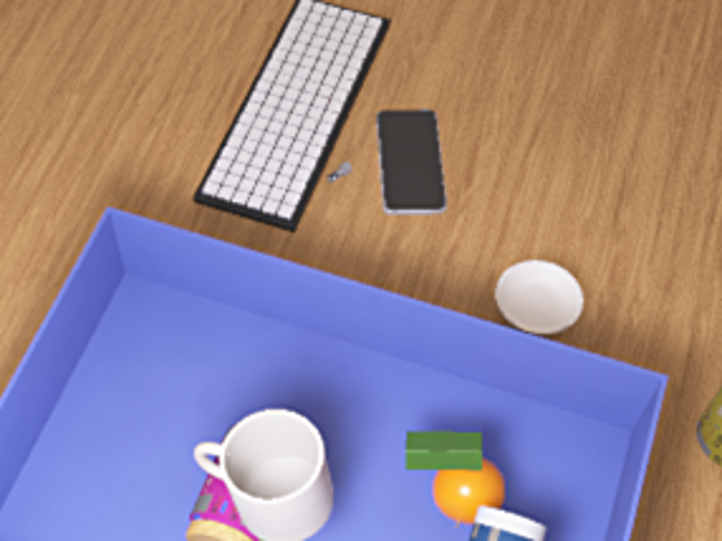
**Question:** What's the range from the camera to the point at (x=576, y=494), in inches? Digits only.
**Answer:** 44.9

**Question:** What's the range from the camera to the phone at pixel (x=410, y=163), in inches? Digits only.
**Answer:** 54.0

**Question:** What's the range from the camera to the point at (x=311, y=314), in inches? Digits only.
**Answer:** 47.6

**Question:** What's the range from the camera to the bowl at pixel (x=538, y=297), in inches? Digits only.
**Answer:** 50.2

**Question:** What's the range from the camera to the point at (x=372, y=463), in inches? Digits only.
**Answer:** 45.3

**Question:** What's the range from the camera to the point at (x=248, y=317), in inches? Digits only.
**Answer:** 49.0

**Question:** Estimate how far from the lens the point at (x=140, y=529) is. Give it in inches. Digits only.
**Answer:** 43.2

